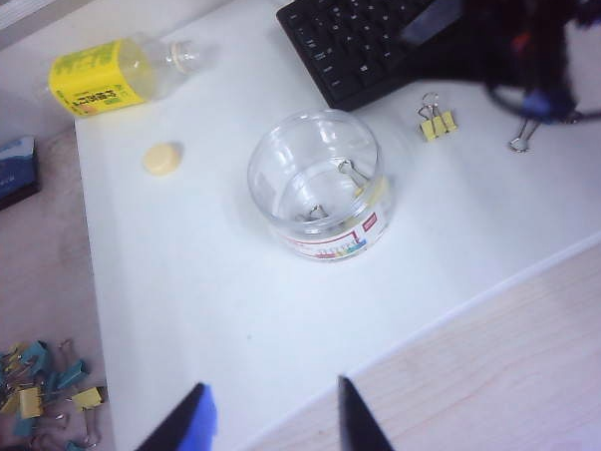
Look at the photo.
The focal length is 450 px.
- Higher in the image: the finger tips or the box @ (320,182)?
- The box @ (320,182)
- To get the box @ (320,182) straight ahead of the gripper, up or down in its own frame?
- Down
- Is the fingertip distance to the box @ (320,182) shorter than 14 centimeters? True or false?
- False
